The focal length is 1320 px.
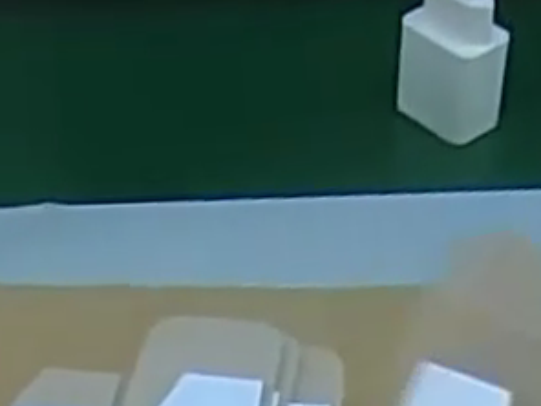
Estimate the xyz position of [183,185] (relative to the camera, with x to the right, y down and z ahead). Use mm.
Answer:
(-59, -12, 897)

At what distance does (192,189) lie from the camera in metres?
0.898

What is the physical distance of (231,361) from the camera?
1.247 feet

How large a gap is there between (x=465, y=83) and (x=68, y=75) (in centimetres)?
41.6

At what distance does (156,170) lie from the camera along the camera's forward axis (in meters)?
0.898

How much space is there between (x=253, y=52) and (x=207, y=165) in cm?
8.4

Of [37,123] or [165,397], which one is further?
[37,123]

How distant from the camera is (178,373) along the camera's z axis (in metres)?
0.378

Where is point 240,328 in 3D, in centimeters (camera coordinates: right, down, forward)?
(-0.9, 3.7, 39.1)

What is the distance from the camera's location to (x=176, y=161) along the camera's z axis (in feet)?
2.949

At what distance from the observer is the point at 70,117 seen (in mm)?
890

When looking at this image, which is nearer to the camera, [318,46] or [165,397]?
[165,397]

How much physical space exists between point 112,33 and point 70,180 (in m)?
0.103

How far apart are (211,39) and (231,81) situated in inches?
1.25

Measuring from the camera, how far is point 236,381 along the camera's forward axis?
0.374m

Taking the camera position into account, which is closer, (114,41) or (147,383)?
(147,383)

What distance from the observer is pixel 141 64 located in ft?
2.961

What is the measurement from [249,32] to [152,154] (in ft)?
0.351

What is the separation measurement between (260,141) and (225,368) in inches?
20.97

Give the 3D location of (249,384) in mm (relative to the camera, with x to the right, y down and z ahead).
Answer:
(-6, 51, 372)

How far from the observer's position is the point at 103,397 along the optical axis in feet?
1.229
